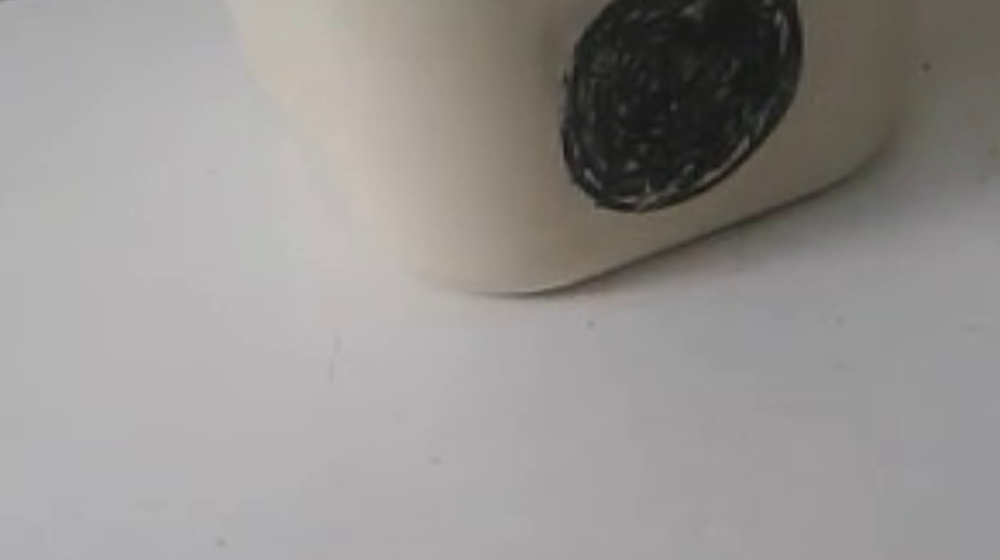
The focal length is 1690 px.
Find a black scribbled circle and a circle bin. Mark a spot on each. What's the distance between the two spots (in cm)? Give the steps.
Black scribbled circle: pixel (682, 84), depth: about 42.1 cm
Circle bin: pixel (554, 84), depth: about 40.7 cm
Offset in the image plane: about 3.2 cm
Depth offset = 42.1 - 40.7 = 1.4 cm
Straight-line distance = sqrt(offset in the image plane^2 + depth offset^2) = sqrt(3.2^2 + 1.4^2) = 3.5 cm
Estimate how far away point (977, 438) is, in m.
0.376
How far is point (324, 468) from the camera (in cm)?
40.8
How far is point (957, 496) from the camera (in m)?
0.363
